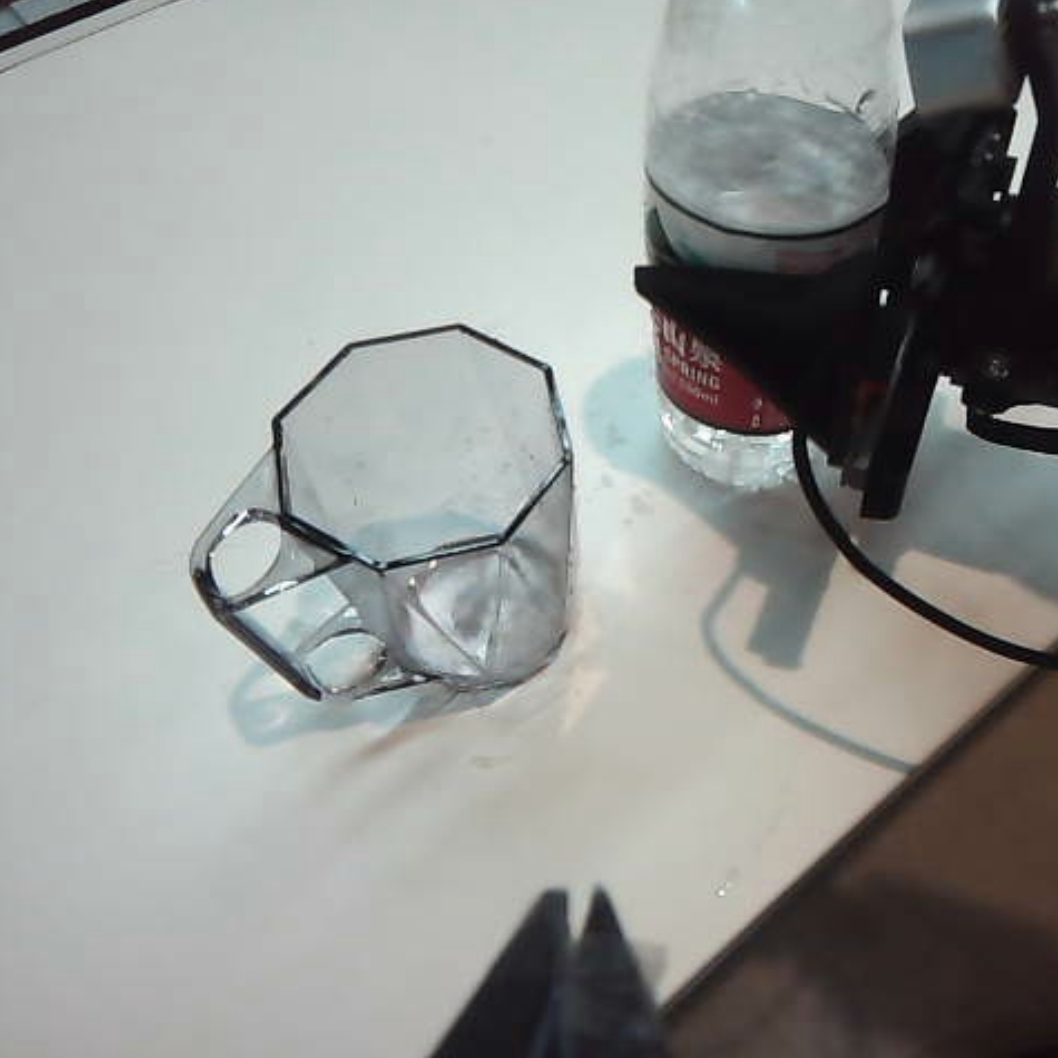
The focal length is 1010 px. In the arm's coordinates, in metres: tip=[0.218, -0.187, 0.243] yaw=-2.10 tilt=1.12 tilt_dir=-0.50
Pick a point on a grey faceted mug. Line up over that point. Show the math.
Grey faceted mug: pixel (395, 502)
Where the gripper would land: below the image
Offset right in the image ≈ -0.097 m
Offset up in the image ≈ 0.183 m
Image right, in the arm's axes = (cos(yaw), sin(yaw)) = (cos(-2.10), sin(-2.10)) = (-0.505, -0.863)
Image up, in the arm's axes = (-sin(yaw), cos(yaw)) = (0.863, -0.505)
Move = offset right × image right + offset up × image up = -0.097 × (-0.505, -0.863) + 0.183 × (0.863, -0.505) = (0.207, -0.009) m
Target = tip + move = (0.218, -0.187) + (0.207, -0.009) = (0.425, -0.196) m
Distance to move = √(0.207² + (-0.009)²) = 0.207 m
Lined up before moving (within 0.02 m)? 0.207 ≥ 0.02, so no
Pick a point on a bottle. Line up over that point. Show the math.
Bottle: pixel (771, 121)
Where the gripper would land: below the image
Offset right in the image ≈ 0.029 m
Offset up in the image ≈ 0.216 m
Image right, in the arm's axes = (cos(yaw), sin(yaw)) = (cos(-2.10), sin(-2.10)) = (-0.505, -0.863)
Image up, in the arm's axes = (-sin(yaw), cos(yaw)) = (0.863, -0.505)
Move = offset right × image right + offset up × image up = 0.029 × (-0.505, -0.863) + 0.216 × (0.863, -0.505) = (0.172, -0.134) m
Target = tip + move = (0.218, -0.187) + (0.172, -0.134) = (0.390, -0.321) m
Distance to move = √(0.172² + (-0.134)²) = 0.218 m
Lined up before moving (within 0.02 m)? 0.218 ≥ 0.02, so no
